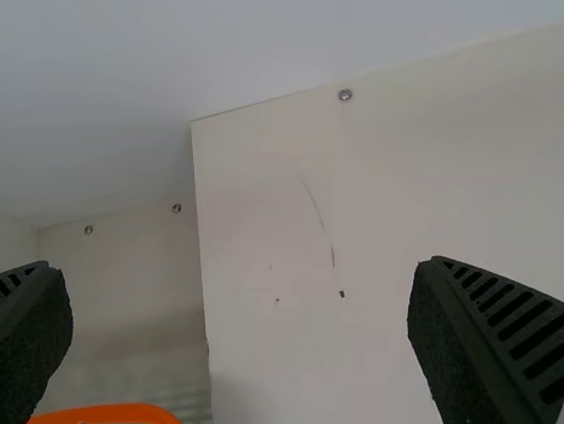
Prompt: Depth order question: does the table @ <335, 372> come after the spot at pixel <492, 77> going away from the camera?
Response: no

